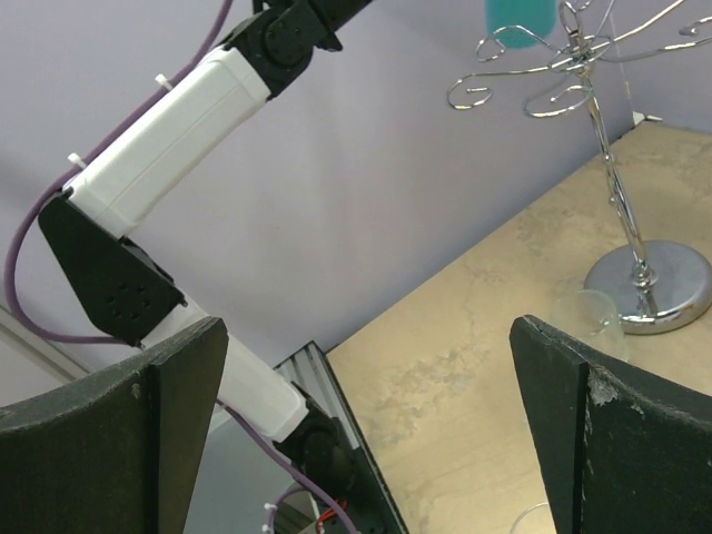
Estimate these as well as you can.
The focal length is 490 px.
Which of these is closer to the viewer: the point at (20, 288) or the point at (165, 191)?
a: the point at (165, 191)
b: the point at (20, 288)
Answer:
a
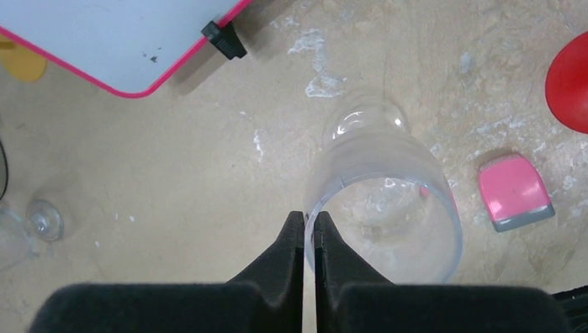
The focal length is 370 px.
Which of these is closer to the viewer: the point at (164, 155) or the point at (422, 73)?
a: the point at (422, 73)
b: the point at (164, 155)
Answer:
a
